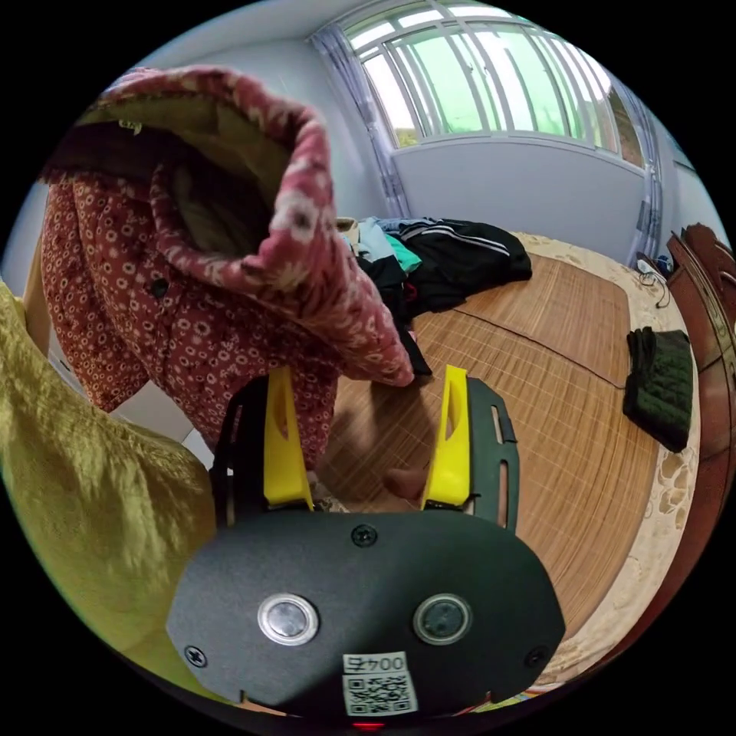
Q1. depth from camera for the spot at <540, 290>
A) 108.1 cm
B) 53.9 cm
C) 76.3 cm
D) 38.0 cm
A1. C) 76.3 cm

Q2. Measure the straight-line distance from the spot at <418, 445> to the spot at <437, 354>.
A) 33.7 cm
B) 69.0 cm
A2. A) 33.7 cm

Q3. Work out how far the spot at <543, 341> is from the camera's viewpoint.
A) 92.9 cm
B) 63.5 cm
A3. B) 63.5 cm

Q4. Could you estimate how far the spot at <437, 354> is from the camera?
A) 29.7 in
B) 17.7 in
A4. A) 29.7 in

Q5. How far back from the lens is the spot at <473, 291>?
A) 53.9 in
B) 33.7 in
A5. B) 33.7 in

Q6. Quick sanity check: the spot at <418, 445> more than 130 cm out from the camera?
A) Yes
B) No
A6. B) No

